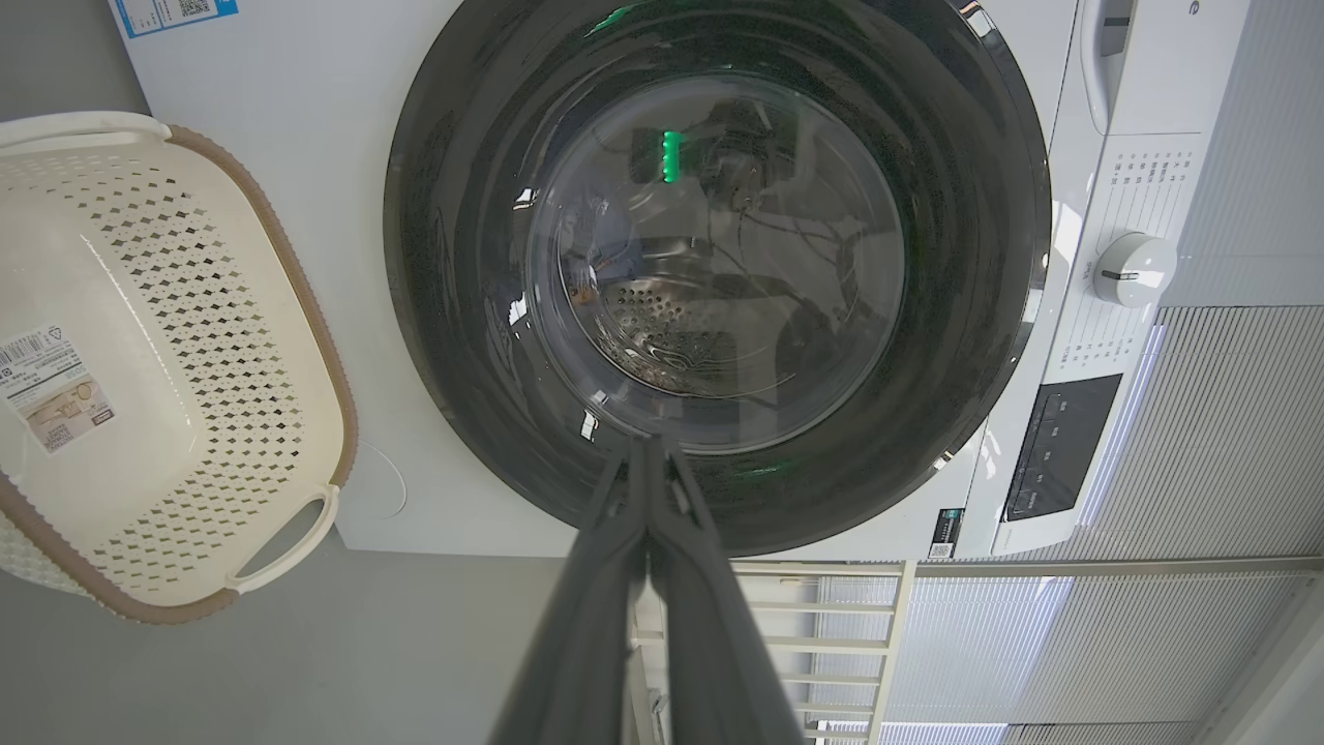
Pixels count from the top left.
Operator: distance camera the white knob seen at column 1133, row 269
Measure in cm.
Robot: 32.0 centimetres
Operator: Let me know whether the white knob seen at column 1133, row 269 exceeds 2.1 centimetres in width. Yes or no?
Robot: yes
